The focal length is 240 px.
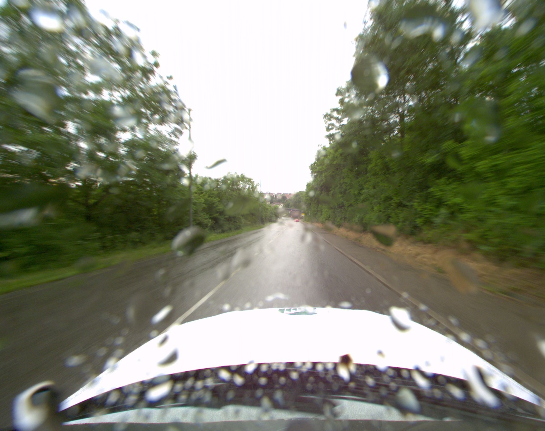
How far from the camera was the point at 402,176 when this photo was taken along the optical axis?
1102 centimetres

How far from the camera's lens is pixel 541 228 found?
172 inches

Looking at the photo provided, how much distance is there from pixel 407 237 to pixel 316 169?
24262 mm

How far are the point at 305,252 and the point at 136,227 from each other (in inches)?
341

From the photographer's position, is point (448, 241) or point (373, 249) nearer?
point (448, 241)

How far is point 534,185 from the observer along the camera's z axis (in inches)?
189

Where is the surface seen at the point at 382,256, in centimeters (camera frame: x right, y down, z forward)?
(460, 166, 939)

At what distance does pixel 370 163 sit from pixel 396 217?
659cm

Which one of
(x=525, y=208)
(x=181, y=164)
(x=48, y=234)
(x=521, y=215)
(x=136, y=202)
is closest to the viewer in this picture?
(x=525, y=208)

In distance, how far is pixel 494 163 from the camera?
5.58 metres

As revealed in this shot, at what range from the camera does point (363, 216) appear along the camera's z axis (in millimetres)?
17195

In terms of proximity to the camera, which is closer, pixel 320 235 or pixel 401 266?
pixel 401 266

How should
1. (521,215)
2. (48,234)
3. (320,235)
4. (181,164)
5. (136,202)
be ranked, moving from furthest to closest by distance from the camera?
(320,235)
(136,202)
(181,164)
(48,234)
(521,215)

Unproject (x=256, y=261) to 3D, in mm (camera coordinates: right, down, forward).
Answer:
(-548, 1659, 8676)

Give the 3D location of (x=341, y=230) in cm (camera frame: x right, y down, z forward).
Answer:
(746, 155, 2468)

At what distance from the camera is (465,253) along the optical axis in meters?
6.67

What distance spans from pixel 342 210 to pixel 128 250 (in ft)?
61.9

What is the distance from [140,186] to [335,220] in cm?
2195

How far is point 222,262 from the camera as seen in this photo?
8513 mm

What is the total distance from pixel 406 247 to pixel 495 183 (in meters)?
4.62

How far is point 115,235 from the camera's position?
37.6ft

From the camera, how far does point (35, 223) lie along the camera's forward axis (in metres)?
7.87

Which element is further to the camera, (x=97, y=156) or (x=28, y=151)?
(x=97, y=156)
